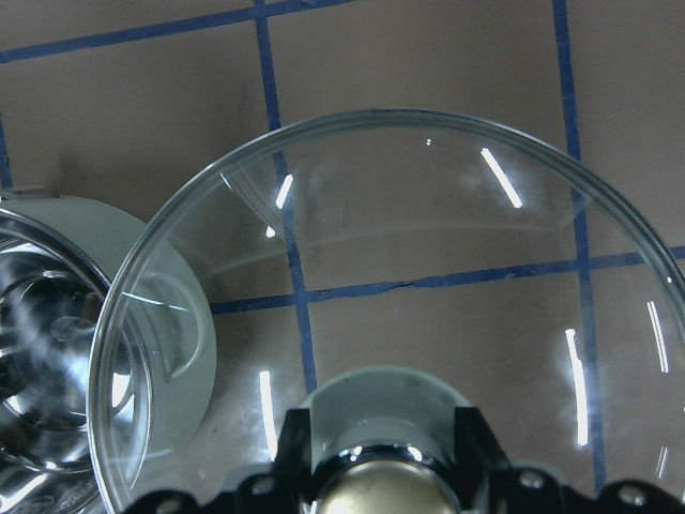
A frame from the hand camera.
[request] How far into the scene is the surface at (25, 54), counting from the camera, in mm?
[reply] ~420 millimetres
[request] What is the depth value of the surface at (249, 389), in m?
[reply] ~0.431 metres
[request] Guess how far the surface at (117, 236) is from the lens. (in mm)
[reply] ~344 millimetres
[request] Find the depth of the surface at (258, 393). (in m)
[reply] ~0.431 metres
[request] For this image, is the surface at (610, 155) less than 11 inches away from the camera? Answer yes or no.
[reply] no
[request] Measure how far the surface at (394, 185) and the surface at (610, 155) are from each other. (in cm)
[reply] ~17.3 centimetres
